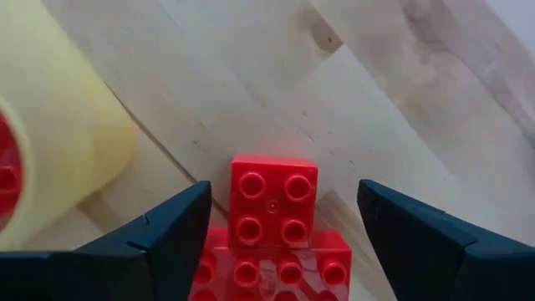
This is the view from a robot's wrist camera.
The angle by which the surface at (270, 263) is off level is 6°.
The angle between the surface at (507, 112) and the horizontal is 0°.
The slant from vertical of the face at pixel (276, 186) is 88°.
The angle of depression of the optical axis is 84°.
